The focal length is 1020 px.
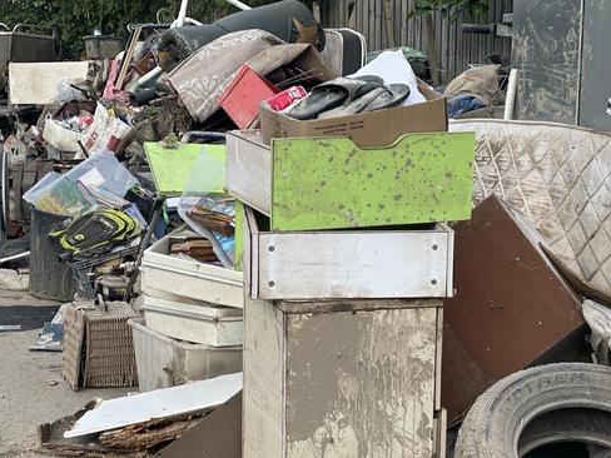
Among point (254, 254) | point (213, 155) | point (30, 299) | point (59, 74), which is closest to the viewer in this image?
point (254, 254)

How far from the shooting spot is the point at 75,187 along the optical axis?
728cm

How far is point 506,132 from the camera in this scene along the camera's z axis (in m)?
4.57

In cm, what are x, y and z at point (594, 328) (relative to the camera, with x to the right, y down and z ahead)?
(103, 36, 367)

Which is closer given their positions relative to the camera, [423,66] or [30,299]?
[30,299]

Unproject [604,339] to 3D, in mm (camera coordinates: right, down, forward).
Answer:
(1065, 395, 3651)

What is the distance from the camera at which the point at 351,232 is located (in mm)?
3310

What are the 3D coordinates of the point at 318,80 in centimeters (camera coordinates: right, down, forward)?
(9, -102, 700)

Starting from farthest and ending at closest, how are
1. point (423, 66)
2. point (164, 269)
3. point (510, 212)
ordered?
point (423, 66), point (164, 269), point (510, 212)

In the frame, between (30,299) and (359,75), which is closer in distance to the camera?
(359,75)

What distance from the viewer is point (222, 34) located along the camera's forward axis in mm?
8754

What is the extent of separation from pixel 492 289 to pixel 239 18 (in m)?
5.76

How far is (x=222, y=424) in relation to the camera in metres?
3.87

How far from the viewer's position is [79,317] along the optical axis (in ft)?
17.5

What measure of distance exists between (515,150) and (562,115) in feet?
2.06

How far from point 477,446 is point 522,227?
1.04 metres

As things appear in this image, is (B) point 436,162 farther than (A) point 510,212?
No

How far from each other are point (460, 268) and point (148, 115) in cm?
512

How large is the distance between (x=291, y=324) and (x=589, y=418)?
1.15m

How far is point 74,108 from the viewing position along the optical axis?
11008 mm

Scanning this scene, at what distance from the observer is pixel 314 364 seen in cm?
334

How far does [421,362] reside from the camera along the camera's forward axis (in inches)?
133

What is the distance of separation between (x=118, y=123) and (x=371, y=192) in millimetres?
5768
